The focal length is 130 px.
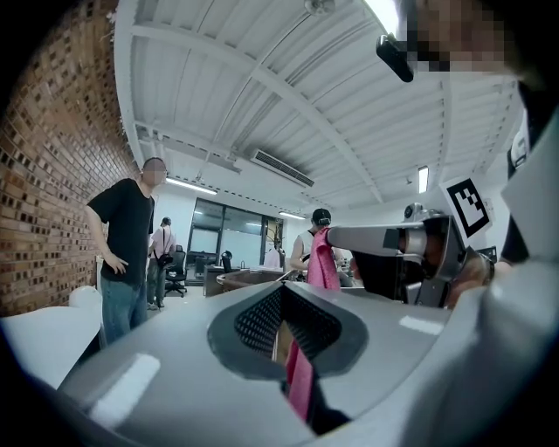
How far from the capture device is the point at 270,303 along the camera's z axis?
0.285 ft

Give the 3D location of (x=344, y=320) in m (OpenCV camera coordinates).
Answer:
(0.032, 0.052, 0.053)

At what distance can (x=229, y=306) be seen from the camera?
6.7 centimetres

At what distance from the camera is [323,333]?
62 millimetres

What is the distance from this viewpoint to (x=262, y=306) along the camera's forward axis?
0.08 meters

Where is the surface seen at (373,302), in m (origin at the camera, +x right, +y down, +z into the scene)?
(0.054, 0.049, 0.060)

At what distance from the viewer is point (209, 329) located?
0.05 m

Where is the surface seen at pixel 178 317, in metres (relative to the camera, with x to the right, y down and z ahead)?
(-0.056, 0.054, 0.051)

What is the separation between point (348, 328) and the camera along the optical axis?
0.05 metres

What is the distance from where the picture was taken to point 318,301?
0.07m

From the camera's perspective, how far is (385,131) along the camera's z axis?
165.6cm

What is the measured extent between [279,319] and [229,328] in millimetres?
60

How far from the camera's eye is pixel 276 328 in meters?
0.09
